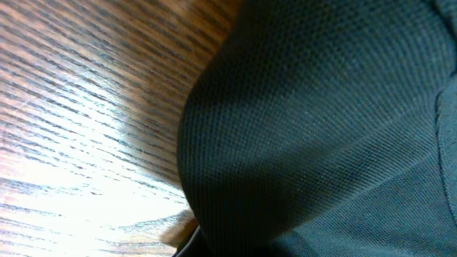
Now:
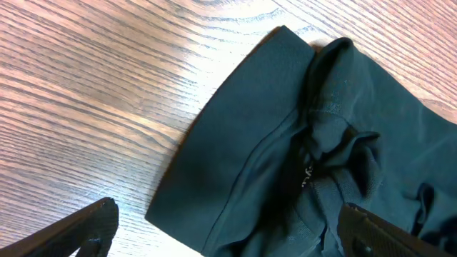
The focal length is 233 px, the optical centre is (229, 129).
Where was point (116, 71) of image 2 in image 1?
out of view
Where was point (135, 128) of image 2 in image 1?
out of view
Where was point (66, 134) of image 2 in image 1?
out of view
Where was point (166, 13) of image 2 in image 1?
out of view
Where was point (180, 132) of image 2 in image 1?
out of view
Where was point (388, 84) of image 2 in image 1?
out of view
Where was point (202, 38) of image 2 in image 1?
out of view
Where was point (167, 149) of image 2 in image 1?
out of view
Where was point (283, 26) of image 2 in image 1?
out of view
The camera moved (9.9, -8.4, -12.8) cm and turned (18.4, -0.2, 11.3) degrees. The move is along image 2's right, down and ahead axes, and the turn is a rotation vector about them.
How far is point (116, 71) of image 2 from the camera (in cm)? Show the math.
In image 1: out of view, so can't triangulate
Depth by eye ≈ 17.2 cm
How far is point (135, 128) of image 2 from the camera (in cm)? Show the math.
In image 1: out of view, so can't triangulate
Depth by eye ≈ 18.2 cm
